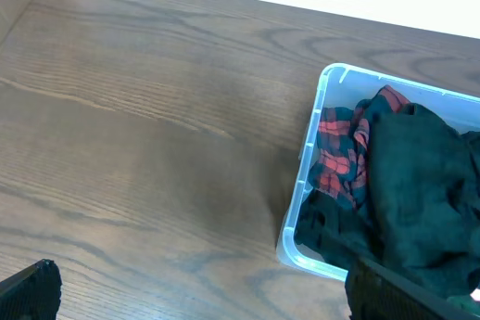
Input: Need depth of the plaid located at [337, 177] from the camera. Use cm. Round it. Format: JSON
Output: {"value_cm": 38}
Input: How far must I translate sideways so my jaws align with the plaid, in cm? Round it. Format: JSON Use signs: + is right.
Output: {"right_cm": 18}
